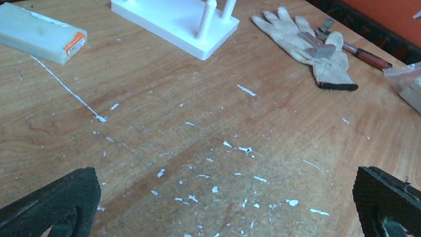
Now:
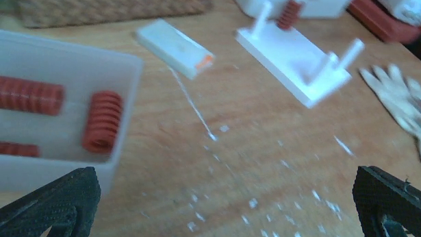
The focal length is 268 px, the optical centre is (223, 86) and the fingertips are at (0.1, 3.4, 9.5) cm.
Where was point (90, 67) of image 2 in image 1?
out of view
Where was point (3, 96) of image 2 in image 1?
out of view
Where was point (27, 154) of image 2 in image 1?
out of view
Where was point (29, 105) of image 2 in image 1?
out of view
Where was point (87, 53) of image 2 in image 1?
out of view
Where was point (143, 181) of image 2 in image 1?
[14, 194]
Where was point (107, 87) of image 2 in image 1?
out of view
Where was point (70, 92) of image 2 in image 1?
out of view
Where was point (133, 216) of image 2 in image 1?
out of view
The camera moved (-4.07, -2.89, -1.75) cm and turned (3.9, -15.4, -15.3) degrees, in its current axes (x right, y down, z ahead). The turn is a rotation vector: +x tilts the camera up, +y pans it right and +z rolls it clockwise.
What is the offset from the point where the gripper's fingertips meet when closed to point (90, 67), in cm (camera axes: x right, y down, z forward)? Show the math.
Match in image 1: out of view, so can't triangulate
Depth: about 23.7 cm
Right of the camera = (x - centre x) * depth / focal length = (90 - 223) * 23.7 / 268 = -11.8 cm
Down from the camera = (y - centre y) * depth / focal length = (67 - 86) * 23.7 / 268 = -1.7 cm
Offset = (right, down, depth) - fingertips = (-11.8, -1.7, 23.7) - (0.1, 3.4, 9.5) = (-11.9, -5.1, 14.2) cm
Between the fingers? no
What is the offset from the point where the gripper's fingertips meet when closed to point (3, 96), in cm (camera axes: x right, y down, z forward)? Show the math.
Match in image 1: out of view, so can't triangulate
Depth: about 22.3 cm
Right of the camera: about -18.6 cm
Down from the camera: about 0.9 cm
Offset = (right, down, depth) - fingertips = (-18.6, 0.9, 22.3) - (0.1, 3.4, 9.5) = (-18.7, -2.5, 12.8) cm
Between the fingers? no
